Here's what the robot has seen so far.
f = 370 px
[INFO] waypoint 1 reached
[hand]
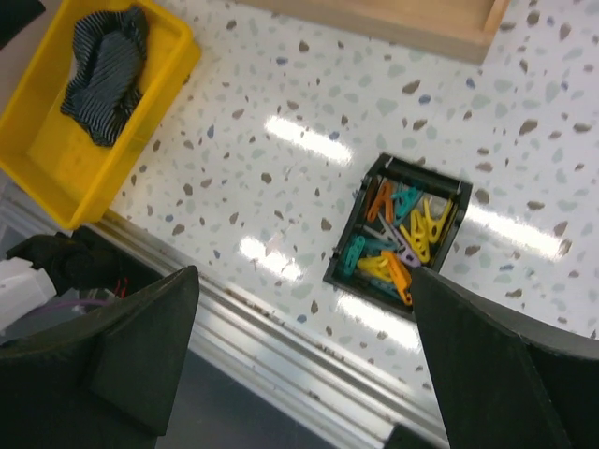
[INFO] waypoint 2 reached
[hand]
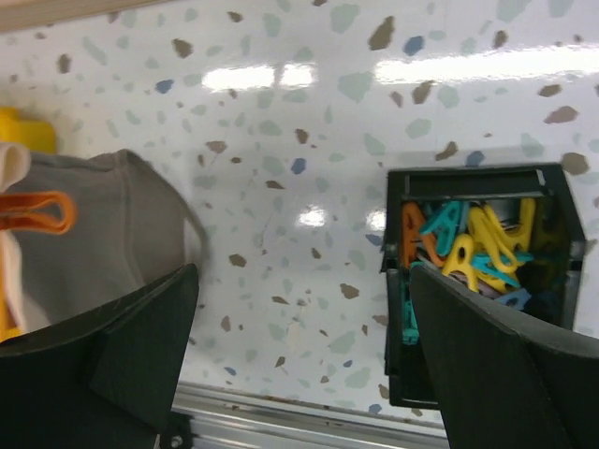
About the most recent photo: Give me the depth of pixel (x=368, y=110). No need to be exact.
Approximately 30 cm
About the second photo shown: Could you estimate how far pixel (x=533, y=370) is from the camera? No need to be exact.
Approximately 7 cm
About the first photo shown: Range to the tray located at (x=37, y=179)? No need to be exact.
Approximately 65 cm
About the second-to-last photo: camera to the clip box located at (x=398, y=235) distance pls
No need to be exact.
Approximately 49 cm
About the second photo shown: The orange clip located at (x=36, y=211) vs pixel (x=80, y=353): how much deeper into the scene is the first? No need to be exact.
Approximately 8 cm
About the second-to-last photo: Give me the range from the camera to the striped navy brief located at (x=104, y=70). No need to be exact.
Approximately 58 cm
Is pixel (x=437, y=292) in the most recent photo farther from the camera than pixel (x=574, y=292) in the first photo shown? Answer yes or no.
No
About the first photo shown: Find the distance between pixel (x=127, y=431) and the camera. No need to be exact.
Approximately 9 cm
